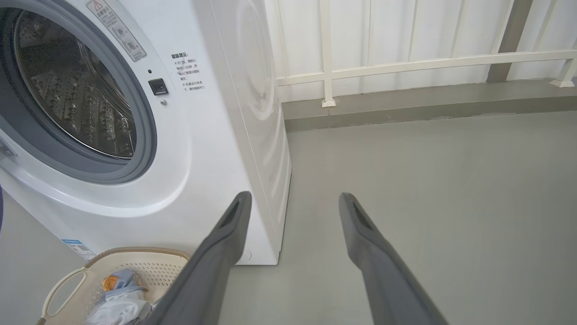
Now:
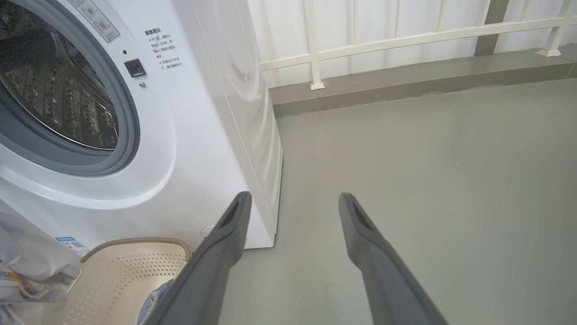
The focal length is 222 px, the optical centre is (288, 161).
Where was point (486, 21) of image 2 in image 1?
[499, 50]
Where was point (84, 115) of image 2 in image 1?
[102, 121]
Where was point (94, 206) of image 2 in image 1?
[105, 212]
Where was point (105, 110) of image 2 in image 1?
[122, 117]
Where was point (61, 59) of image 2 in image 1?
[85, 67]
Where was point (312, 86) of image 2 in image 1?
[323, 104]
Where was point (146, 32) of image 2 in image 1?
[172, 56]
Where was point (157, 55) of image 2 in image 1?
[182, 77]
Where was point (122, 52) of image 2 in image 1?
[147, 71]
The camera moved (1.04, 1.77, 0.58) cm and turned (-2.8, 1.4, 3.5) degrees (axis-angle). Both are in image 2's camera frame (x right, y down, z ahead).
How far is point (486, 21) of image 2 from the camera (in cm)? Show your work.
Same point in image 1: (499, 50)
Lens distortion: too large to triangulate
Estimated depth ≈ 93.5 cm
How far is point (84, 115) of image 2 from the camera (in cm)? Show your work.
Same point in image 1: (102, 121)
Lens distortion: too large to triangulate
Estimated depth ≈ 61.4 cm
